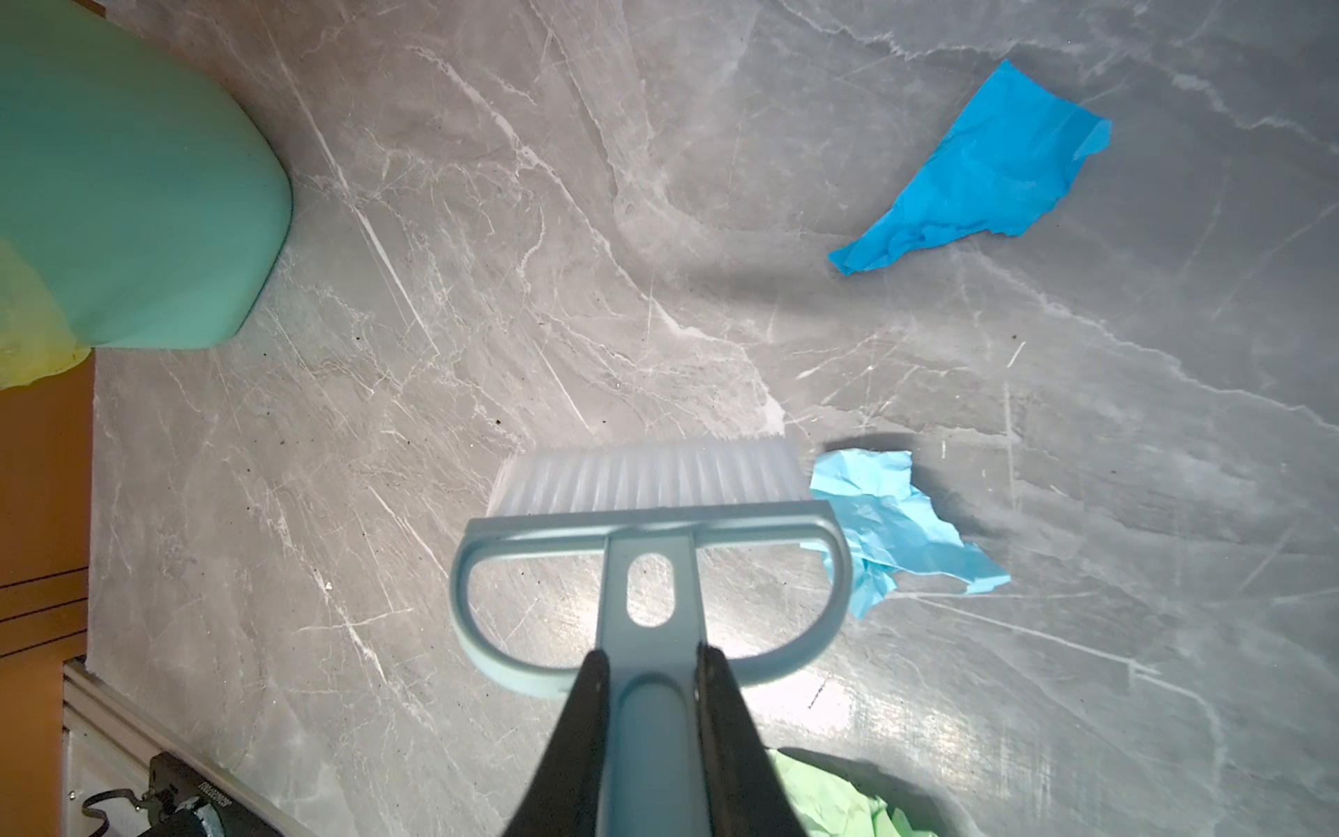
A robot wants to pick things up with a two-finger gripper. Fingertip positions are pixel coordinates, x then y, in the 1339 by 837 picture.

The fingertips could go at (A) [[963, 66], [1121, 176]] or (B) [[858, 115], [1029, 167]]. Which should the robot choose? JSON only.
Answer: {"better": "A", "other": "finger_hits_object"}

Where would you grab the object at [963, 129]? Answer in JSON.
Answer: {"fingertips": [[911, 138], [1105, 186]]}

